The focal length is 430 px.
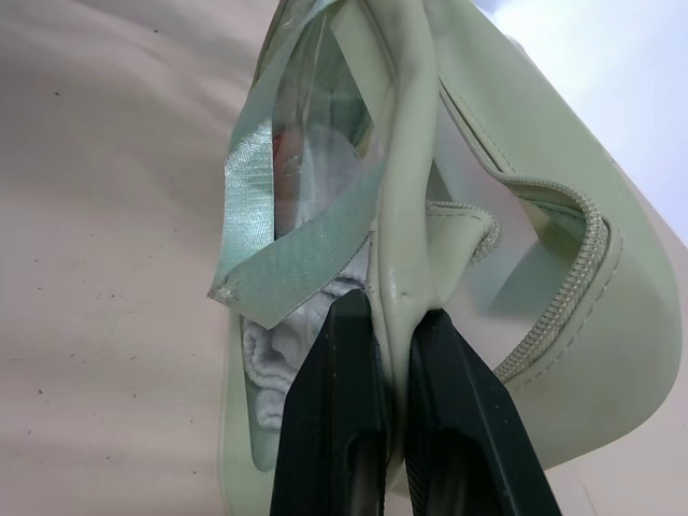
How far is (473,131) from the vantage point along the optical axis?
0.110 m

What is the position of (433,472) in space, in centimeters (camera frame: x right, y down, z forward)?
(1.4, 3.2, 6.3)

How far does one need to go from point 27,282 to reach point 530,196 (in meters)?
0.209

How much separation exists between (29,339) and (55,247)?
5.0cm

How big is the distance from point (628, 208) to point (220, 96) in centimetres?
30.7

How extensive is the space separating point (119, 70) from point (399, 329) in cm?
32.2

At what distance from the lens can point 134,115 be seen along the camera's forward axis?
281 mm

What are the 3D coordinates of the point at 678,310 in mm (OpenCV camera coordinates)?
(74, 11, 91)

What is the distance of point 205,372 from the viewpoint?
0.647 ft

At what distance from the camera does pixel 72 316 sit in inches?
7.42

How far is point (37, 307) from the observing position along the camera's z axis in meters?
0.184

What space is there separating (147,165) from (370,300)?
0.231 metres

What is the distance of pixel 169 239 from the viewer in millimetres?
234

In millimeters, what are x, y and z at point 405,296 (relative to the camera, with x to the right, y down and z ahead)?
(12, 7, 74)

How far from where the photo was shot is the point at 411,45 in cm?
11.5

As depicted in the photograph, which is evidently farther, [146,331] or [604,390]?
[146,331]

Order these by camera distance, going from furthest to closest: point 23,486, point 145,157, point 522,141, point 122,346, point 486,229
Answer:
point 145,157
point 122,346
point 23,486
point 522,141
point 486,229

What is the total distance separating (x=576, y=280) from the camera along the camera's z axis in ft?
0.277

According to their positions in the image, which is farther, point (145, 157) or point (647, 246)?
point (145, 157)

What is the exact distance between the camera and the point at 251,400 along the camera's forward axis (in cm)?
18.1

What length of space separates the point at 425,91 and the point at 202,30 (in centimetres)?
35.3

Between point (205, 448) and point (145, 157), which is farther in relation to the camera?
point (145, 157)

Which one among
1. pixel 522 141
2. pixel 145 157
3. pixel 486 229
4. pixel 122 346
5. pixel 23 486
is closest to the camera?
pixel 486 229
